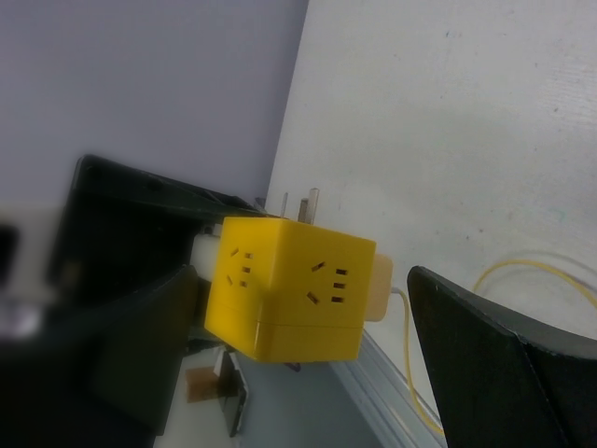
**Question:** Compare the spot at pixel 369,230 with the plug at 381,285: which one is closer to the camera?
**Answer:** the plug at 381,285

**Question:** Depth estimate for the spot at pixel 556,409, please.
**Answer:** 0.063 metres

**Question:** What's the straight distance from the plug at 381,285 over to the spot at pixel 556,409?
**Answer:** 0.148 metres

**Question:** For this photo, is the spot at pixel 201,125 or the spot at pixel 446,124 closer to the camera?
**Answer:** the spot at pixel 446,124

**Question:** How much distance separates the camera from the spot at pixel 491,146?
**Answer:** 0.323 metres

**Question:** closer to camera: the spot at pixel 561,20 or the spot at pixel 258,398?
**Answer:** the spot at pixel 561,20

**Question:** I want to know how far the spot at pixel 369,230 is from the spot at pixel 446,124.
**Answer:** 0.159 metres

